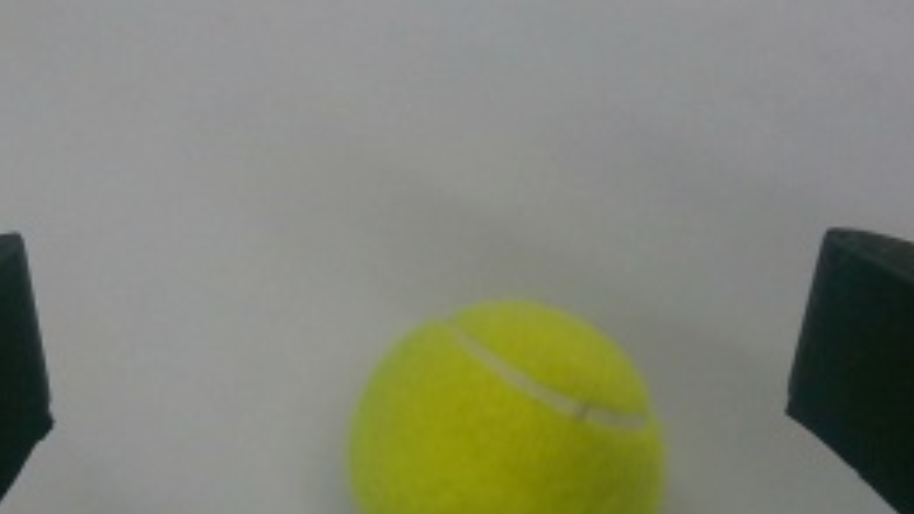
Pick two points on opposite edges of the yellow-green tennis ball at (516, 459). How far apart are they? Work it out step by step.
Physical span ≈ 6.0 cm
Edge pixels: (351, 459), (660, 459)
Span in the image = 660 - 351 = 309 px
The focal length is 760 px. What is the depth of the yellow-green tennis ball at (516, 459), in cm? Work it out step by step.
Distance from the camera = focal length × physical span / span in the image = 760 × 6.0 / 309 = 14.8 cm
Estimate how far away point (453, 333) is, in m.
0.15
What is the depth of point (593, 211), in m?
0.22
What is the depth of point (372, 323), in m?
0.22
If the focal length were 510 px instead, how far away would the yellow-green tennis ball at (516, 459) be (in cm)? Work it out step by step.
Distance from the camera = focal length × physical span / span in the image = 510 × 6.0 / 309 = 9.9 cm
